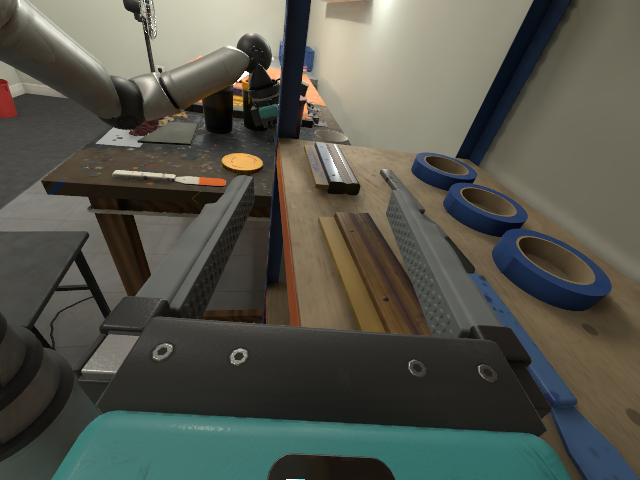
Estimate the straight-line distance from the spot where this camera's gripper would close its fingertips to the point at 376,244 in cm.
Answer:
14.1

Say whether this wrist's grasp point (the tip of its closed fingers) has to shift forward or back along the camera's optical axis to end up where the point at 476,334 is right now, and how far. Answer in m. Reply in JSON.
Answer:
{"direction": "back", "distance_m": 0.087}

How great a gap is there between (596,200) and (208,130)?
1.000 meters

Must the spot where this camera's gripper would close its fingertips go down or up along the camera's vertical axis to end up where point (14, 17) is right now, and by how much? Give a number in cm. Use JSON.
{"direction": "up", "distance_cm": 22.0}

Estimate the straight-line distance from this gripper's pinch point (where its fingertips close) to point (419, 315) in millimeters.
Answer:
133

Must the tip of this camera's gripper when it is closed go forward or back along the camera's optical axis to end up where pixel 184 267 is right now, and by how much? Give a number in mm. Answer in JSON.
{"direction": "back", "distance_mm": 76}

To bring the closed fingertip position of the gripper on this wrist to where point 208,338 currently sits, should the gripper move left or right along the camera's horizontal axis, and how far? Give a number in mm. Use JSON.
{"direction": "left", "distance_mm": 25}

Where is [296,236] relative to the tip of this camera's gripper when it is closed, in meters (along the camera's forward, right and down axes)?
(0.143, -0.028, 0.023)

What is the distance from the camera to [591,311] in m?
0.297

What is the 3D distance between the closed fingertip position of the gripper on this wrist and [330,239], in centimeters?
13.0

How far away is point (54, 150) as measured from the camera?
7.044 ft

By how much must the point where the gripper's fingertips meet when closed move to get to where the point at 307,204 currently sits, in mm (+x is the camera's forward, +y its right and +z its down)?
(200, -18, -21)

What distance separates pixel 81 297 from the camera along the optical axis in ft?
4.044

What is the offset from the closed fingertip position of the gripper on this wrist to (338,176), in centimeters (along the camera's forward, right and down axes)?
(23.6, 2.6, -6.6)

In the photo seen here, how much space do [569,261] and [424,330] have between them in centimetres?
26.0

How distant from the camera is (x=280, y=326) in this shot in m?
0.063

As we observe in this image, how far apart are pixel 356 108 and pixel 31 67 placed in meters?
1.295

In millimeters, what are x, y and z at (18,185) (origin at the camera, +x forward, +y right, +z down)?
(1751, -1916, -346)

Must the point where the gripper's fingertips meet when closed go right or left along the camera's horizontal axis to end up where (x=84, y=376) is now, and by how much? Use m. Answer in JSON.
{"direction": "left", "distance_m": 0.052}

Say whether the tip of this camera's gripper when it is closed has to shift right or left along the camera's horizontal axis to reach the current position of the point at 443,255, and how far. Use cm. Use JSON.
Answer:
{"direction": "right", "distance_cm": 4.8}
